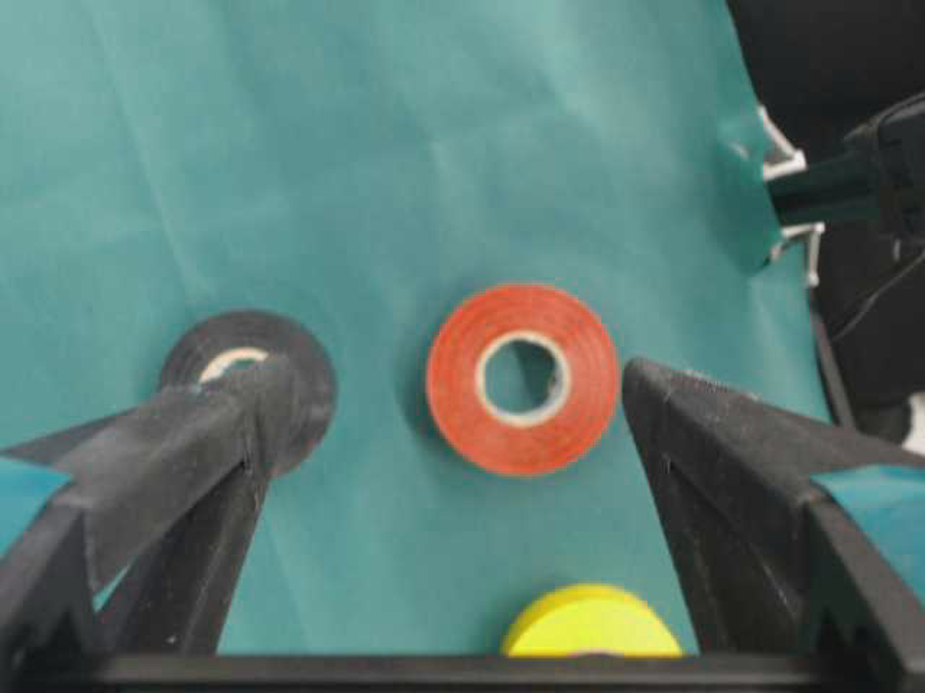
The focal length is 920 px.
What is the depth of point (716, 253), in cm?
37.5
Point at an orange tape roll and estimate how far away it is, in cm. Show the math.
Position in the image: (544, 439)
Opposite edges: (523, 285), (523, 475)
Span in pixels = 475 − 285 = 190 px
True span ≈ 7.5 cm
Distance = focal length × true span / span in pixels = 920 × 7.5 / 190 = 36.3 cm
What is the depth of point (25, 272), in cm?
36.8
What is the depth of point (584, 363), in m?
0.360
